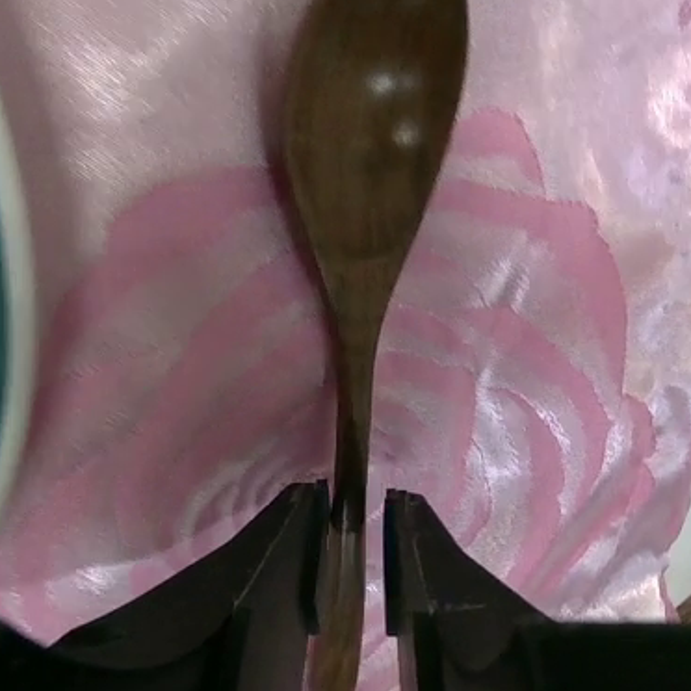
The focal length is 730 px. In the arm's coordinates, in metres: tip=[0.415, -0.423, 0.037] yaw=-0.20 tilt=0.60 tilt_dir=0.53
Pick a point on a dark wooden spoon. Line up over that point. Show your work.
Dark wooden spoon: pixel (366, 138)
Spot straight below the gripper: (347, 499)
Offset right in the picture ≈ 0.002 m
Offset up in the picture ≈ 0.071 m
Picture right, in the arm's axes = (cos(yaw), sin(yaw)) = (cos(-0.20), sin(-0.20)) = (0.980, -0.199)
Picture up, in the arm's axes = (-sin(yaw), cos(yaw)) = (0.199, 0.980)
Move = offset right × picture right + offset up × picture up = 0.002 × (0.980, -0.199) + 0.071 × (0.199, 0.980) = (0.016, 0.069) m
Goal = tip + move = (0.415, -0.423) + (0.016, 0.069) = (0.431, -0.354) m
Distance to move = √(0.016² + 0.069²) = 0.071 m
Lined up to begin with (within 0.02 m)? 0.071 ≥ 0.02, so no
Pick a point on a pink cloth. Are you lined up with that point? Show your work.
Pink cloth: pixel (548, 342)
Spot straight below the gripper: (347, 499)
Offset right in the picture ≈ 0.051 m
Offset up in the picture ≈ 0.025 m
Picture right, in the arm's axes = (cos(yaw), sin(yaw)) = (cos(-0.20), sin(-0.20)) = (0.980, -0.199)
Picture up, in the arm's axes = (-sin(yaw), cos(yaw)) = (0.199, 0.980)
Move = offset right × picture right + offset up × picture up = 0.051 × (0.980, -0.199) + 0.025 × (0.199, 0.980) = (0.055, 0.014) m
Goal = tip + move = (0.415, -0.423) + (0.055, 0.014) = (0.470, -0.409) m
Distance to move = √(0.055² + 0.014²) = 0.057 m
Lined up (within 0.02 m)? 0.057 ≥ 0.02, so no
